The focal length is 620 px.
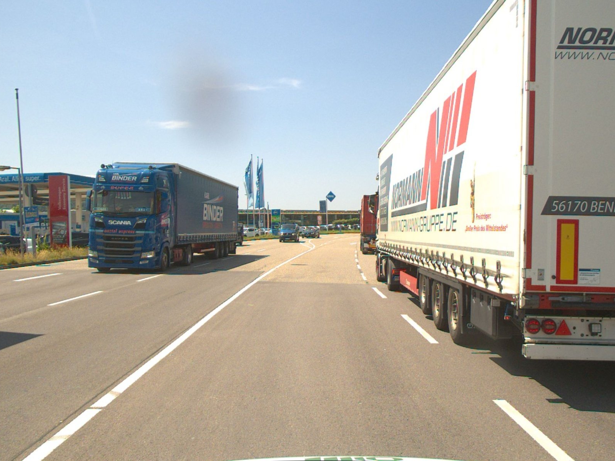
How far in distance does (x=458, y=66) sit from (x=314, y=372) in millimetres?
4469

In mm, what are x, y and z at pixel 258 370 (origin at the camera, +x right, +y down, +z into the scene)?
(-548, 1482, 6935)

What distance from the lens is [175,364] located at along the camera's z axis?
283 inches

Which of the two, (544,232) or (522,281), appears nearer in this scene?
(544,232)

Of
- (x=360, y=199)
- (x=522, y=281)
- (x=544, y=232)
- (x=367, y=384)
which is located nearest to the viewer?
(x=544, y=232)

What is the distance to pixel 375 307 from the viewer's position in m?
12.9

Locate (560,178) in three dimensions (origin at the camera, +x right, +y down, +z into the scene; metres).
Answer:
(2.16, -0.43, 5.25)

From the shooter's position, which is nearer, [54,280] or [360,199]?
[54,280]

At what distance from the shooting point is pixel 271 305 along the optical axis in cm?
1298

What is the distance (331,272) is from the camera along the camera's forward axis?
2397 centimetres

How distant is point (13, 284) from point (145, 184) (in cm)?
613

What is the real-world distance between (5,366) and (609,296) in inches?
249

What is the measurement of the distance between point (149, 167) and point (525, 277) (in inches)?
801

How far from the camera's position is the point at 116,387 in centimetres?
616

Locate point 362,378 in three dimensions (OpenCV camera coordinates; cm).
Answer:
(59, 152, 671)

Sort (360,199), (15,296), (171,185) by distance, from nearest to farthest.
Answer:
(15,296)
(171,185)
(360,199)

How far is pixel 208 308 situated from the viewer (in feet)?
41.8

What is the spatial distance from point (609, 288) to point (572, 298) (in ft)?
0.98

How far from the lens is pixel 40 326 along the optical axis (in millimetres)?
10274

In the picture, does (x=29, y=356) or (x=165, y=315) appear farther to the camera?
(x=165, y=315)

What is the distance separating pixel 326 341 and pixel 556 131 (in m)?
4.66

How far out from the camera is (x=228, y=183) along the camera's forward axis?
3499cm

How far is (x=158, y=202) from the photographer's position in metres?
22.6
